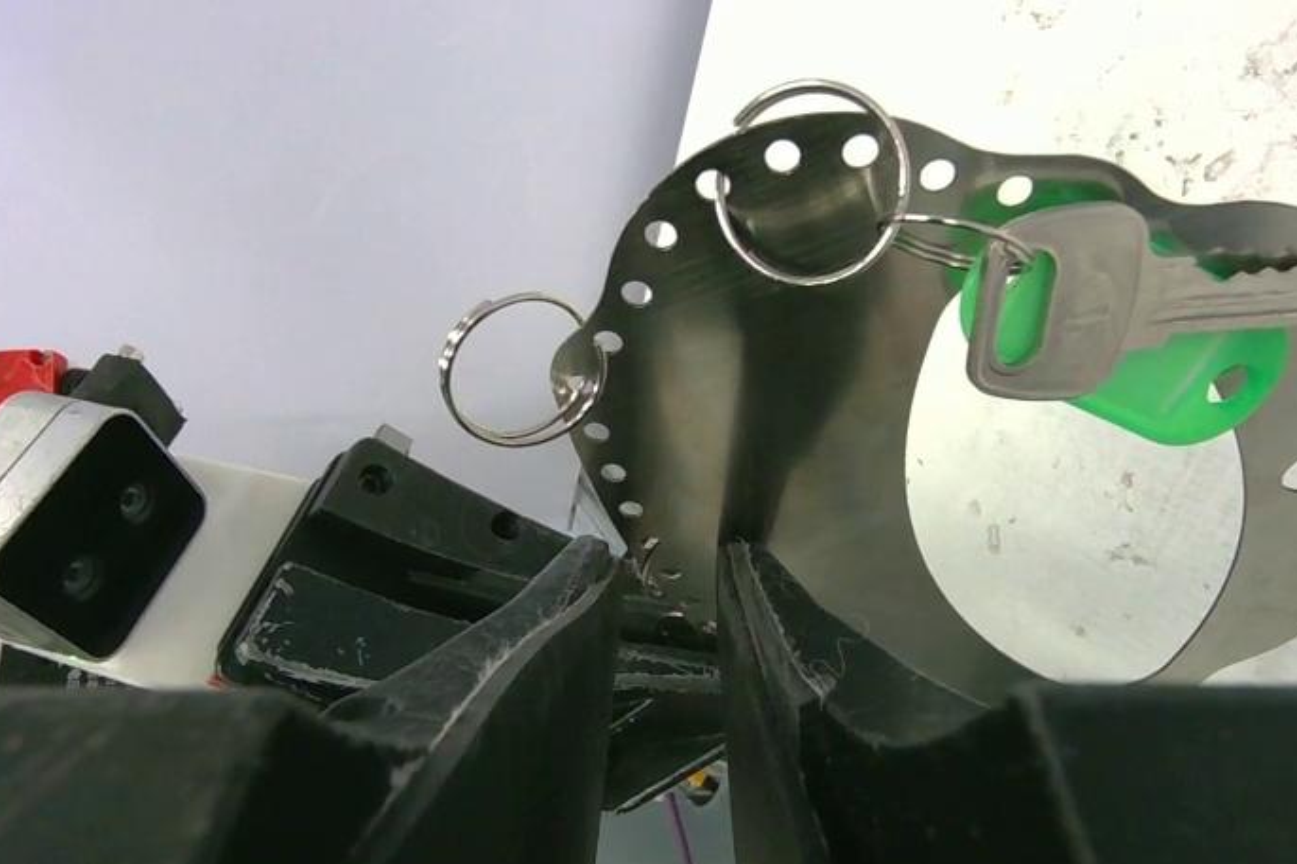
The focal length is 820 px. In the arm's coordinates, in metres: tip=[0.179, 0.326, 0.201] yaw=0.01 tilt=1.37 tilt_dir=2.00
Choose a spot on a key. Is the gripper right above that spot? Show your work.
Key: pixel (1137, 297)
Spot straight below the gripper: (1283, 585)
Offset right in the picture: about 0.078 m, after correcting for the viewing angle (in raw pixels, the point is left of the landing spot)
Offset up in the picture: about 0.024 m
Picture right, in the arm's axes = (cos(yaw), sin(yaw)) = (cos(0.01), sin(0.01)) = (1.000, 0.010)
Picture up, in the arm's axes = (-sin(yaw), cos(yaw)) = (-0.010, 1.000)
Move = offset right * picture right + offset up * picture up = 0.078 * (1.000, 0.010) + 0.024 * (-0.010, 1.000) = (0.078, 0.025) m
Target = tip + move = (0.179, 0.326) + (0.078, 0.025) = (0.257, 0.351) m
Length of the move = sqrt(0.078^2 + 0.025^2) = 0.082 m
Lined up (within 0.02 m)? 0.082 >= 0.02, so no
